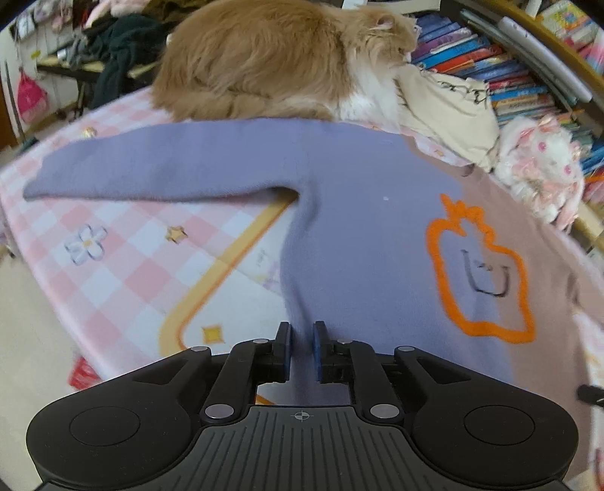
How far off is the surface at x=158, y=223 from whoever took this picture (millimetres)? Answer in a sentence. Answer: From the lens, the surface at x=158, y=223 is about 197 millimetres away.
Less than 30 millimetres between the lens and the surface at x=455, y=410? Answer: No.
How far does the camera sit from the surface at x=63, y=307 (millimetres)? Answer in a sentence. Answer: From the viewpoint of this photo, the surface at x=63, y=307 is 138 millimetres away.
Estimate depth: the surface at x=517, y=262. In millimetres, please. Tell me briefly. Answer: The surface at x=517, y=262 sits 258 millimetres from the camera.
What's the camera's distance to the surface at x=373, y=360 (millimetres)? Answer in a sentence. Answer: From the lens, the surface at x=373, y=360 is about 87 millimetres away.
Which is the more distant of the surface at x=316, y=98 and the surface at x=418, y=295? Answer in a sentence. Answer: Of the surface at x=316, y=98 and the surface at x=418, y=295, the one sitting further away is the surface at x=316, y=98.
need distance the surface at x=418, y=295 to the surface at x=517, y=262
In millimetres, please. Answer in a sentence. Answer: From the surface at x=418, y=295 to the surface at x=517, y=262 it is 176 millimetres.
